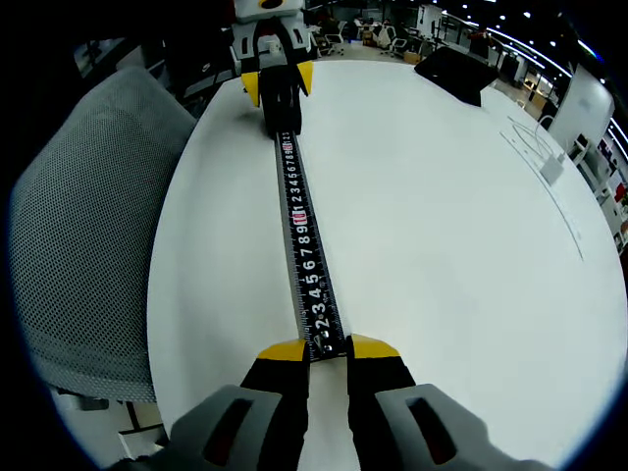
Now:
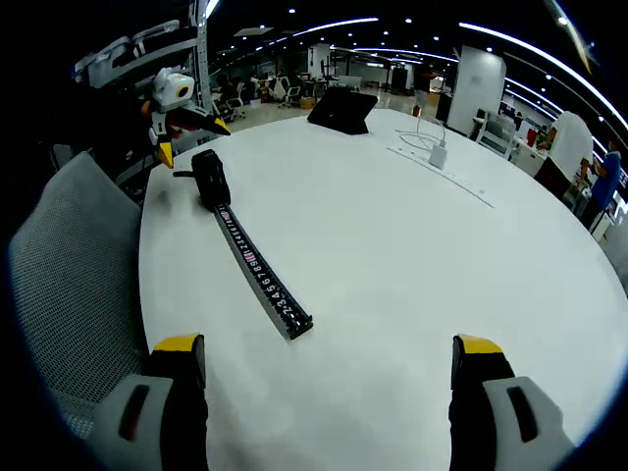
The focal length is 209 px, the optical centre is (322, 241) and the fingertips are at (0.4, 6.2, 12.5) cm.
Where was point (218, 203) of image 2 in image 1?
[283, 130]
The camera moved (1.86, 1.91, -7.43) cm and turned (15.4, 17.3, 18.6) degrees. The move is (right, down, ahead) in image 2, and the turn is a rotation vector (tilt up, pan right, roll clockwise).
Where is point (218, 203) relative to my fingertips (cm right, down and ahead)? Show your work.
Match in image 1: (283, 130)
Lens distortion: too large to triangulate
Depth ≈ 28.6 cm
Right of the camera ≈ -15.8 cm
Down from the camera ≈ -5.7 cm
Offset = (right, down, depth) − fingertips = (-15.8, -5.7, 28.6) − (0.4, 6.2, 12.5) = (-16.2, -11.9, 16.1) cm
Would closing now pinch that exact spot? no
